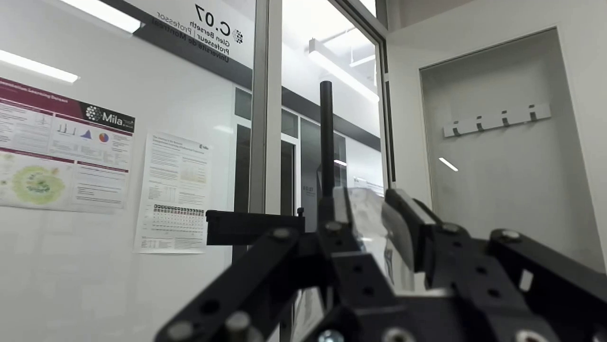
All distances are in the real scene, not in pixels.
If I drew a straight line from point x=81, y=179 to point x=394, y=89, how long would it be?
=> about 2.06 meters
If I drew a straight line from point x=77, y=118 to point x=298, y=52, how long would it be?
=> about 2.29 meters
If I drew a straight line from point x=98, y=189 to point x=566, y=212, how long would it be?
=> about 2.52 meters
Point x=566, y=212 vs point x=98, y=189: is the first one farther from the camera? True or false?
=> false
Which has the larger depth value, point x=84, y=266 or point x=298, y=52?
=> point x=298, y=52
